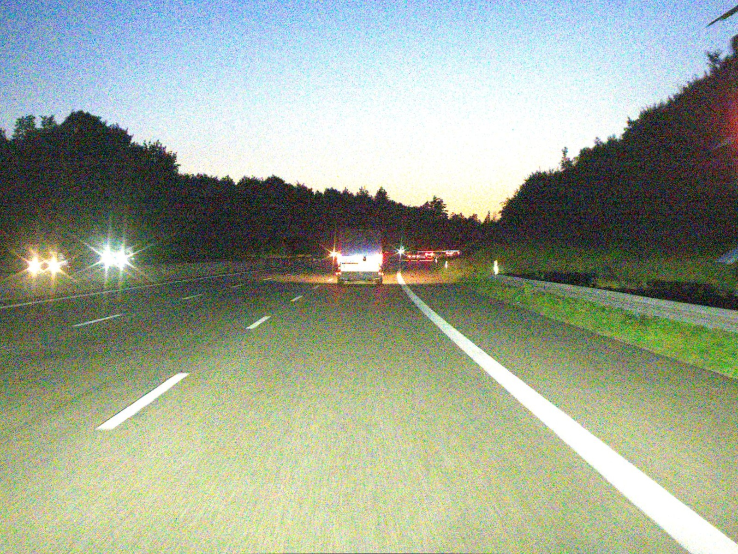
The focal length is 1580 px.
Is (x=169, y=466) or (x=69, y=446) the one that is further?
(x=69, y=446)

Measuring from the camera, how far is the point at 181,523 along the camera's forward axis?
8822 millimetres

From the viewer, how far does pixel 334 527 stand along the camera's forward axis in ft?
28.9

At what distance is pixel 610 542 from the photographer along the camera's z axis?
840 centimetres

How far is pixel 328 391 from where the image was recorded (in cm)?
1732

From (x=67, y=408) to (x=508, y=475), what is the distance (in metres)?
5.78

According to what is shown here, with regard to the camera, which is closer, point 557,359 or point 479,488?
point 479,488

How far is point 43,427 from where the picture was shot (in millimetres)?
13616

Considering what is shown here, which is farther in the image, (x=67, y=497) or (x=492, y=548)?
(x=67, y=497)

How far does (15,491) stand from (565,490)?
3504 millimetres

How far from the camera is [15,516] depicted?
9084 millimetres

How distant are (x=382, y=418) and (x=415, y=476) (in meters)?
3.76

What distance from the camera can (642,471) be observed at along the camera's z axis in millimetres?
11158

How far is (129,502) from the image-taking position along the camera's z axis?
31.6 ft

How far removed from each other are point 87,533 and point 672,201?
60.3 meters

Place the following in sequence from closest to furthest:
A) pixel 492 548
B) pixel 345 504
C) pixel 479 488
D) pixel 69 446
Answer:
pixel 492 548 → pixel 345 504 → pixel 479 488 → pixel 69 446

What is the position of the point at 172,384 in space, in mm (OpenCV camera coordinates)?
(-2218, 1209, 17830)

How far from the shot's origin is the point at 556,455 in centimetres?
1219

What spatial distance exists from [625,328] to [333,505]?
20.3m

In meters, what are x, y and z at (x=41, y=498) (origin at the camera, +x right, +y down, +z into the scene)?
(-2.00, 1.34, 9.66)

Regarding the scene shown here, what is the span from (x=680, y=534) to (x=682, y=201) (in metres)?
59.8

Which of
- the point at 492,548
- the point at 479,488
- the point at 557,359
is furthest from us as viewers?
the point at 557,359

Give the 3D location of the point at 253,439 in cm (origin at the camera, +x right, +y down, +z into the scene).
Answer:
(-94, 132, 1291)
